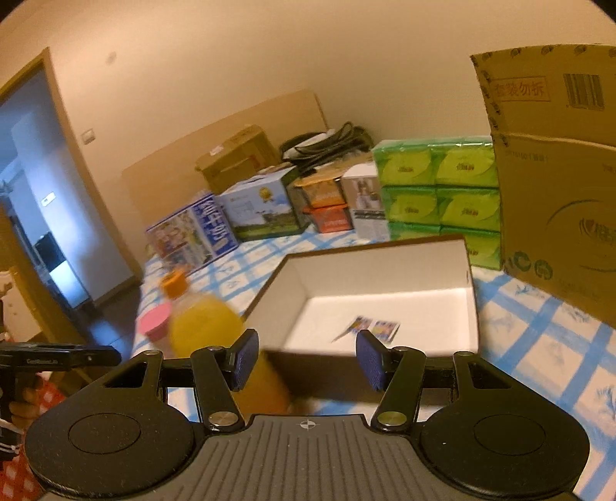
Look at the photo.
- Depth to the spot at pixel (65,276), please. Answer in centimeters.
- 236.7 cm
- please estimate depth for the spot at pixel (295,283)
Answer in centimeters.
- 59.4 cm
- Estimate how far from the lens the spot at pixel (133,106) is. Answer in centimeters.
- 133.3 cm
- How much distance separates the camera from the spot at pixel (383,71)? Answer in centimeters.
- 110.4 cm
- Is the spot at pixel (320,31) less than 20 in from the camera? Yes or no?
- no
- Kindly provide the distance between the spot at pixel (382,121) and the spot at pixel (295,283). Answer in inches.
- 45.9 in
